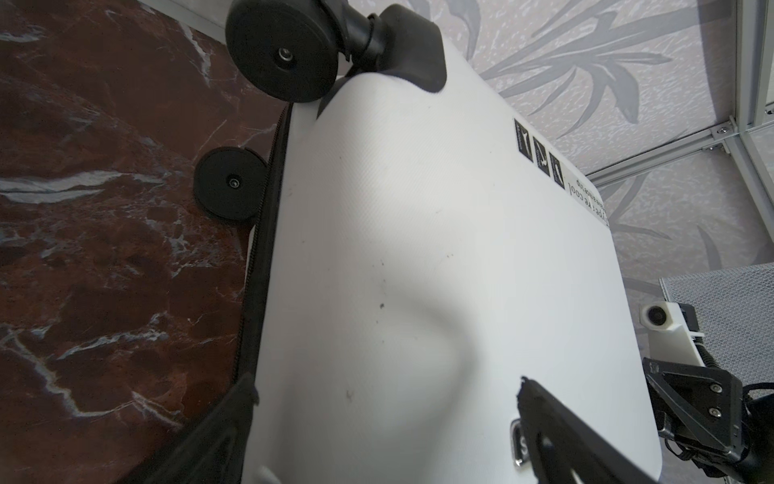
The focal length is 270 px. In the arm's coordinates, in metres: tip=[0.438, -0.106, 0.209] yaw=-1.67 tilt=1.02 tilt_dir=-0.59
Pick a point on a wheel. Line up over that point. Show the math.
Wheel: pixel (280, 34)
Going straight down, the gripper lands at: (383, 398)
Error right in the image: about -0.051 m
Error up in the image: about 0.134 m
Image right, in the arm's axes = (cos(yaw), sin(yaw)) = (cos(-1.67), sin(-1.67)) = (-0.099, -0.995)
Image up, in the arm's axes = (-sin(yaw), cos(yaw)) = (0.995, -0.099)
Move = error right * image right + error up * image up = -0.051 * (-0.099, -0.995) + 0.134 * (0.995, -0.099) = (0.138, 0.037) m
Goal = tip + move = (0.438, -0.106) + (0.138, 0.037) = (0.576, -0.069) m
Distance to move = sqrt(0.138^2 + 0.037^2) = 0.143 m
Lined up already (within 0.02 m)? 0.143 >= 0.02, so no
